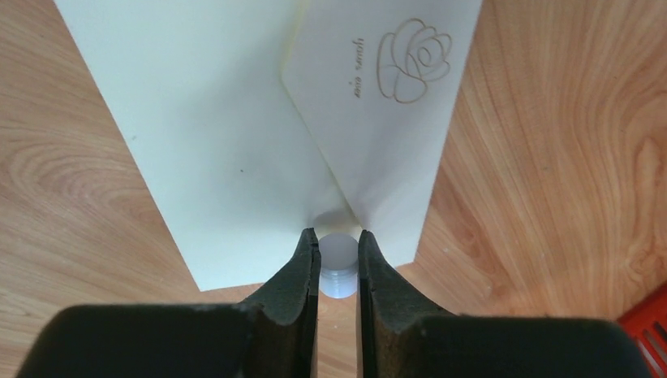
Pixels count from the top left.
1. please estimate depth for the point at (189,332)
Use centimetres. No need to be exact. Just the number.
3
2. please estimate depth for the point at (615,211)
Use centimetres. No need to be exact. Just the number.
20
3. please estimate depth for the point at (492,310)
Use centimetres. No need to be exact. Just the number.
26
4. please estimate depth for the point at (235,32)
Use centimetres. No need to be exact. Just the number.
10
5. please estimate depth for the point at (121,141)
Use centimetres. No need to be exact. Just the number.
11
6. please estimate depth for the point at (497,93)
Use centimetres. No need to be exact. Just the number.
13
